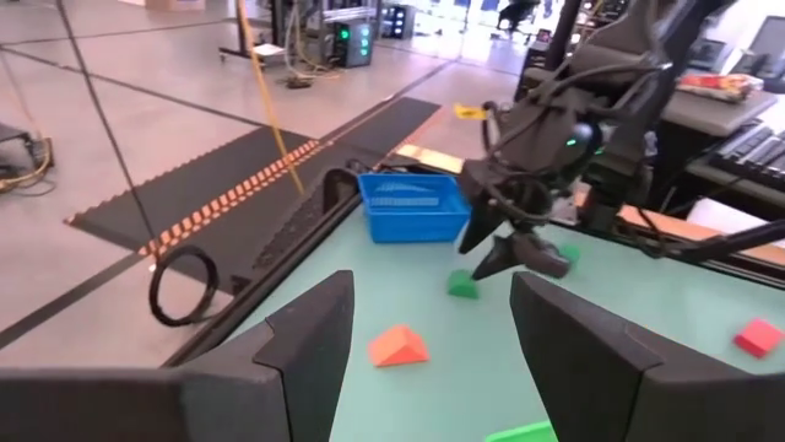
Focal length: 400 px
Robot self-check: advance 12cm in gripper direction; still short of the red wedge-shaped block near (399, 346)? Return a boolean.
true
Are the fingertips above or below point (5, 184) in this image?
below
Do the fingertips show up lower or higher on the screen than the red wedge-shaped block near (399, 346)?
higher
